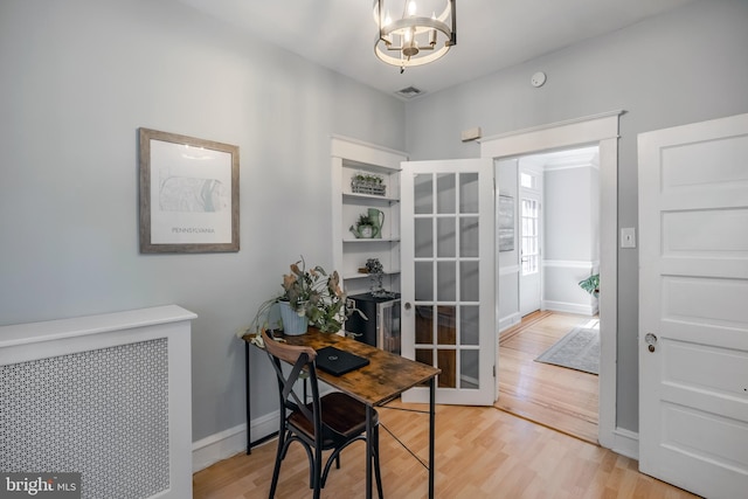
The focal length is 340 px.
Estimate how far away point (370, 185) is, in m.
3.16
